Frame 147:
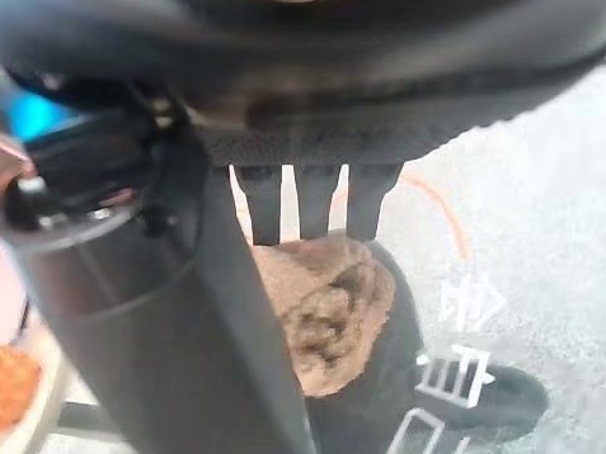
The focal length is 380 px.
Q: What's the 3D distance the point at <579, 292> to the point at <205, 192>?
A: 50.2 cm
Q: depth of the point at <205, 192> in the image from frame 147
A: 6.2 cm
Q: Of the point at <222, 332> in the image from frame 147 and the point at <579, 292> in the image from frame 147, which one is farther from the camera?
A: The point at <579, 292> in the image from frame 147
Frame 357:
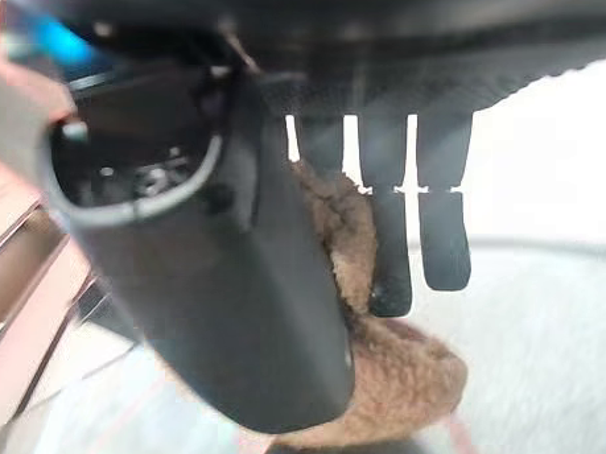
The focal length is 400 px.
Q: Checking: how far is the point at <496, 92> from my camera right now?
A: 6.6 cm
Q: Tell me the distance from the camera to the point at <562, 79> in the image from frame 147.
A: 5.6 cm
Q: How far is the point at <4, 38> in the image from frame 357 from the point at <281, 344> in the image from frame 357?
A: 6.3 cm
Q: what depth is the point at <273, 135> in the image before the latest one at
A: 6.4 cm
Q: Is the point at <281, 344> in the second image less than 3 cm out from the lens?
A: No
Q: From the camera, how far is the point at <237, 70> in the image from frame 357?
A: 6.1 cm
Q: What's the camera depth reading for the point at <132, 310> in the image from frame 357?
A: 6.8 cm
